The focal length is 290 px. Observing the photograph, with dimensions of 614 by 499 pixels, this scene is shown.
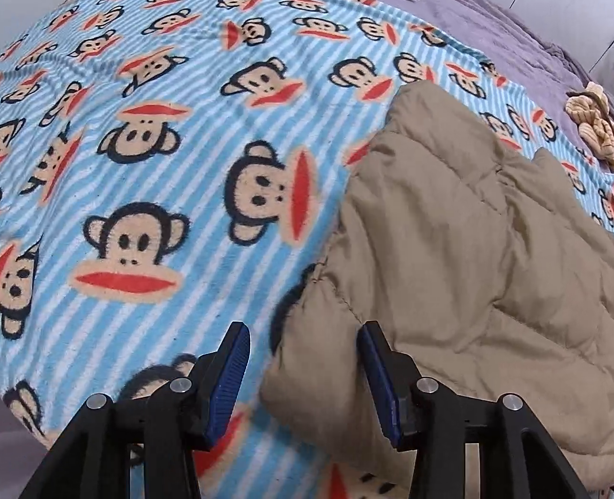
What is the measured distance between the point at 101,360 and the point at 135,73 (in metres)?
0.283

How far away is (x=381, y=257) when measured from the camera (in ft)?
0.443

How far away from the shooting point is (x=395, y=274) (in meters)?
0.132

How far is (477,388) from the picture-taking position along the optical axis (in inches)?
4.69

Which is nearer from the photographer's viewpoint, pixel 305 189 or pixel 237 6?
pixel 305 189

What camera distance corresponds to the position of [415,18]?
0.376m

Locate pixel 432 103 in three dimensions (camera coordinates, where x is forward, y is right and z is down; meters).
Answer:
(0.177, 0.090, -0.104)

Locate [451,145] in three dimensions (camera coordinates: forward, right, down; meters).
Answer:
(0.164, 0.092, -0.067)

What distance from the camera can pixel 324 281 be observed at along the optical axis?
129mm

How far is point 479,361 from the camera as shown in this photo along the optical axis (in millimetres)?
128

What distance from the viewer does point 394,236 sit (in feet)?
0.447

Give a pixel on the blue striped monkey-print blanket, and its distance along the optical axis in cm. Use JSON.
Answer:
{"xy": [149, 128], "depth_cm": 20.2}

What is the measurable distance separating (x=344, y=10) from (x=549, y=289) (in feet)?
1.587

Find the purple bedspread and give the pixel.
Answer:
(492, 32)

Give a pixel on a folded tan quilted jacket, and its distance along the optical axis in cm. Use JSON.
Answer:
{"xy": [483, 271], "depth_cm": 13.9}

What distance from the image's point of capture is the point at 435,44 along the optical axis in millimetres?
364

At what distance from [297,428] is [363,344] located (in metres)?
0.053

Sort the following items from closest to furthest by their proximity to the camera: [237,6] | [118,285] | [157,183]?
[118,285] → [157,183] → [237,6]

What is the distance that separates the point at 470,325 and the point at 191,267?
16.5cm

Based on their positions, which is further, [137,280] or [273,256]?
[273,256]
